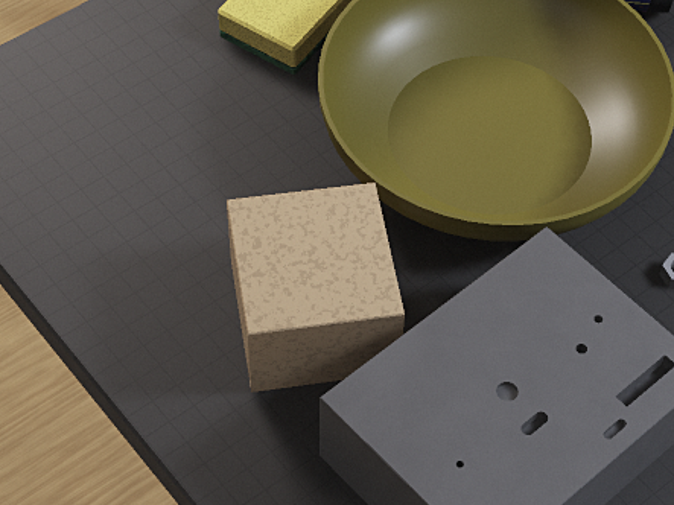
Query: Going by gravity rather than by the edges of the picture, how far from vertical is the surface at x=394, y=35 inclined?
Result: 51°.
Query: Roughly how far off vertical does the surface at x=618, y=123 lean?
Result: 58°.
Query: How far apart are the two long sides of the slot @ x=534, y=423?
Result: 0.3 inches.
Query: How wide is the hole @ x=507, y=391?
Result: 0.5 inches.
